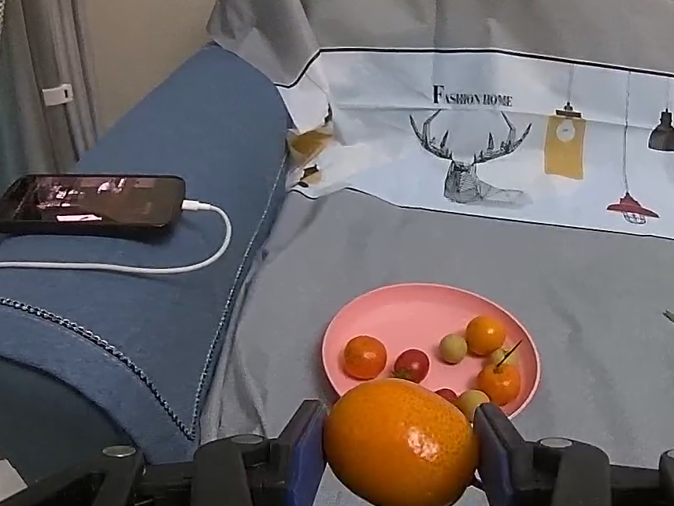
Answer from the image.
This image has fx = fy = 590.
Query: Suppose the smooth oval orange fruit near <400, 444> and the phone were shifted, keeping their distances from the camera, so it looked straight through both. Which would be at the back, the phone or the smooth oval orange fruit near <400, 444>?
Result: The phone.
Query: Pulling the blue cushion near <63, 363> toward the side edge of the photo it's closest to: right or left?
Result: Left.
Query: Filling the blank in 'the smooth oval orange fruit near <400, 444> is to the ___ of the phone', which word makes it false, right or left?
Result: Left.
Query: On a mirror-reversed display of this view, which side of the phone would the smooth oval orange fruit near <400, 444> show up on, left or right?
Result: Left.
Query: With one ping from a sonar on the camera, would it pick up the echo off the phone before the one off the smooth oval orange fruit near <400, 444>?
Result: No.
